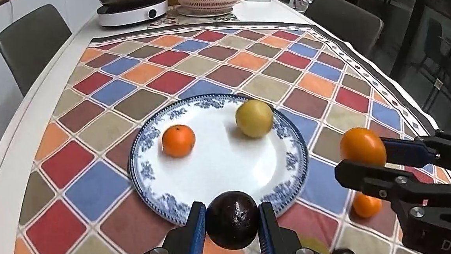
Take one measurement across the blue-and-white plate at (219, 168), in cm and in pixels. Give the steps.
Actual size ≈ 21.8 cm
Opposite edges: (128, 165), (307, 148)
Size in the image = sqrt((307 - 128)^2 + (165 - 148)^2) = 180 px
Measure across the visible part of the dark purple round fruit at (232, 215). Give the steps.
Actual size ≈ 2.9 cm
Opposite edges: (232, 190), (232, 249)
Size in the image = 249 - 190 = 59 px
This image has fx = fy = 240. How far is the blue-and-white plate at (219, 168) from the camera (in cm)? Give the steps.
Depth = focal length * actual size / size in the image = 240 * 21.8 / 180 = 29.1 cm
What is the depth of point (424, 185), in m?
0.09
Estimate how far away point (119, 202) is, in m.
0.24
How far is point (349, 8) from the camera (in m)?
0.68
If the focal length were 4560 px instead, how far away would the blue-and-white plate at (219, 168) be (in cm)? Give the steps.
Depth = focal length * actual size / size in the image = 4560 * 21.8 / 180 = 552.3 cm
